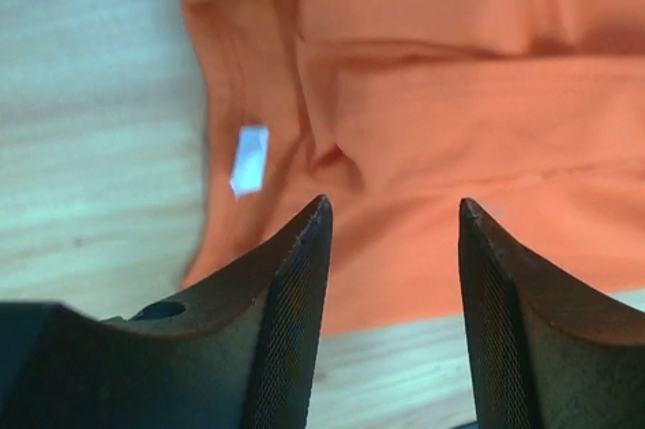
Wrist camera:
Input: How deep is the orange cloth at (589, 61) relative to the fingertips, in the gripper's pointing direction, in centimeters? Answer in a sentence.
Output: The approach depth from the fingertips to the orange cloth at (589, 61) is about 6.9 cm.
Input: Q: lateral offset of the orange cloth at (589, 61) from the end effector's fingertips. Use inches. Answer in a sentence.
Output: Lining my fingers up with the orange cloth at (589, 61) takes a sideways move of 2.8 in to the right.
